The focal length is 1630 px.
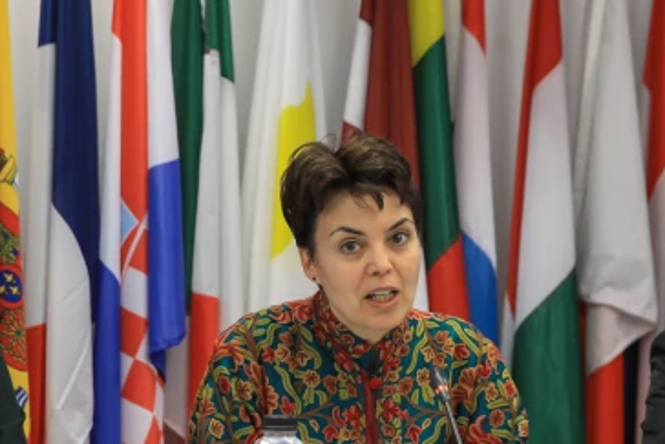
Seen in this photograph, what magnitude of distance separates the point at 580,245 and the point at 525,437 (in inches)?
64.7

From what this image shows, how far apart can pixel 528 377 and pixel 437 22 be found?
0.91 m

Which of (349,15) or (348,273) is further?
(349,15)

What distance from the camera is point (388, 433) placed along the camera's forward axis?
8.29 ft

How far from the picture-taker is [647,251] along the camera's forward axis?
4110mm

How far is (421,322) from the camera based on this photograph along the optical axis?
2664 millimetres

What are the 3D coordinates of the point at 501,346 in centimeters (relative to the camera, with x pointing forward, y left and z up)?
(416, -43, -32)

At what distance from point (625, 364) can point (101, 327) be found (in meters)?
1.38

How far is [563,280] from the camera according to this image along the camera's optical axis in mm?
4054

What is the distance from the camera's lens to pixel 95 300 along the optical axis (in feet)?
12.3

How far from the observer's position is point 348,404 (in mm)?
2548

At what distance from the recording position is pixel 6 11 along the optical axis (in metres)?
3.70

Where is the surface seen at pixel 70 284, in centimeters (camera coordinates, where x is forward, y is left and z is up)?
(368, 59, -14)

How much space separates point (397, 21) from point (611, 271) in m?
0.83

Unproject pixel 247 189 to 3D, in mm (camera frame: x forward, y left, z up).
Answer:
(3938, 205, 79)

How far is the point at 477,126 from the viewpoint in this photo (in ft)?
13.5

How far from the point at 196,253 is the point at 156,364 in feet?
0.91

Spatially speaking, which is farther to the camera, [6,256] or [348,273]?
[6,256]

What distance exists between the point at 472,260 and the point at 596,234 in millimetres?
334

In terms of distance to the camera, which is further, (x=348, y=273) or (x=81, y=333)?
(x=81, y=333)

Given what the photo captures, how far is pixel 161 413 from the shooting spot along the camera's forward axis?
3.71 m
